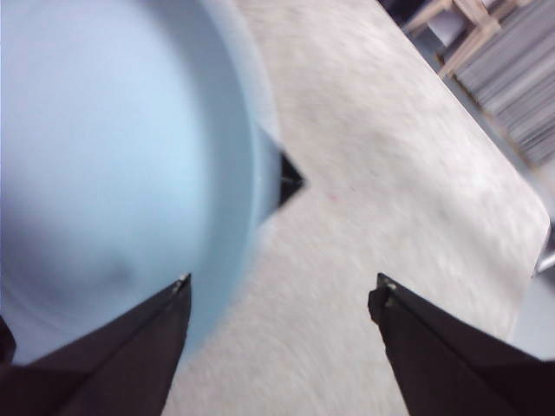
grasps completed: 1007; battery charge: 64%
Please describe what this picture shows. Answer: A blurry close-up shows a light blue plate with a raised rim on a pale, speckled surface, with two dark gripper fingers at the bottom of the view.
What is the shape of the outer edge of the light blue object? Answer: Its outer edge is curved, as if it were round.
Say the depth of point [101, 300]. Answer in cm. Answer: 20.8 cm
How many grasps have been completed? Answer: A total of 1007 grasps have been completed.
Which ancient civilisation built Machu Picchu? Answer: Machu Picchu was built by the Inca civilisation.
Is the gap between the camera and the blue plate at [114, 156] smaller than 29 cm? Answer: yes
Tell me which of point [126, 382] and point [216, 53] is more distant from the lens. Answer: point [216, 53]
Relative to the camera, is point [78, 155] farther off than point [457, 250]? Answer: no
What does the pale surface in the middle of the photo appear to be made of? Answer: Stone or a stone-like material
